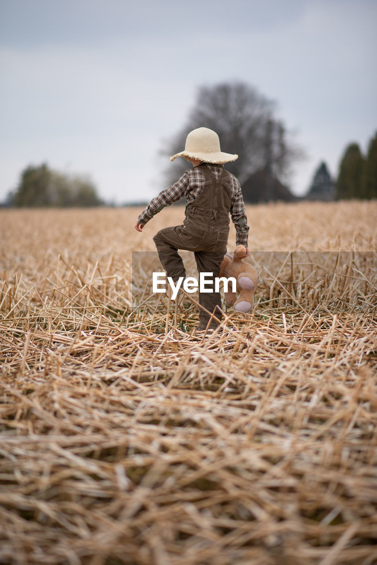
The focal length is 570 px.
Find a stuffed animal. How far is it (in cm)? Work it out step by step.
Position in the image: (241, 278)
Edge pixels: (237, 246), (244, 313)
Span in the image = √((244 − 237)² + (313 − 246)²) = 67 px
Real span ≈ 32.4 cm
Depth = focal length × real span ÷ span in the image = 570 × 32.4 ÷ 67 = 275.6 cm
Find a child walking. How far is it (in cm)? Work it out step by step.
Position in the image: (201, 216)
Edge pixels: (197, 329), (205, 127)
Span in the image = √((205 − 197)² + (329 − 127)²) = 202 px
Real span ≈ 91.0 cm
Depth = focal length × real span ÷ span in the image = 570 × 91.0 ÷ 202 = 256.8 cm
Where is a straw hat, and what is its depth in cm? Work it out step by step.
Position in the image: (205, 147)
Edge pixels: (186, 143), (237, 156)
Span in the image = √((237 − 186)² + (156 − 143)²) = 53 px
Real span ≈ 23.7 cm
Depth = focal length × real span ÷ span in the image = 570 × 23.7 ÷ 53 = 254.9 cm
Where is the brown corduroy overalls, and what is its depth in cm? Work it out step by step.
Position in the image: (201, 238)
Edge pixels: (198, 329), (205, 165)
Span in the image = √((205 − 198)² + (329 − 165)²) = 164 px
Real span ≈ 74.2 cm
Depth = focal length × real span ÷ span in the image = 570 × 74.2 ÷ 164 = 257.9 cm
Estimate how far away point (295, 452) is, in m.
1.655
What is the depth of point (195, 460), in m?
1.650
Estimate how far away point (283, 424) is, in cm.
179.0
